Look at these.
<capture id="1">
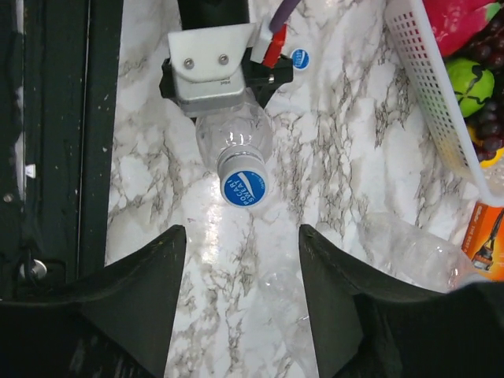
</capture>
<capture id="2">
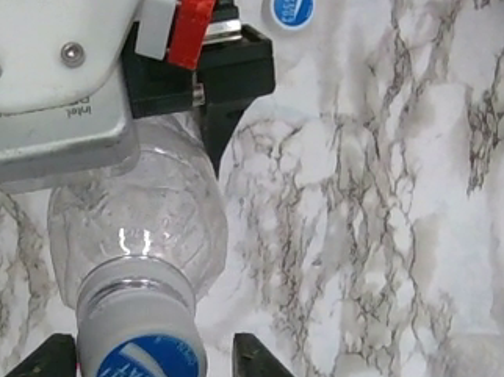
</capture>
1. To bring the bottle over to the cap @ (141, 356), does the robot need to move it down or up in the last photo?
Down
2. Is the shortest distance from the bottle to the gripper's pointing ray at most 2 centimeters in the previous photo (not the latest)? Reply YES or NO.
YES
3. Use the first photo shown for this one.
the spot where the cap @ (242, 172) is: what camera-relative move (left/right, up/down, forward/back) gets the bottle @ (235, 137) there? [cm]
0.6 centimeters right, 2.5 centimeters down, 2.6 centimeters back
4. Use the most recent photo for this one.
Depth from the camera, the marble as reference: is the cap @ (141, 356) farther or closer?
Closer
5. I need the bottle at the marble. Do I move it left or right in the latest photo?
Right
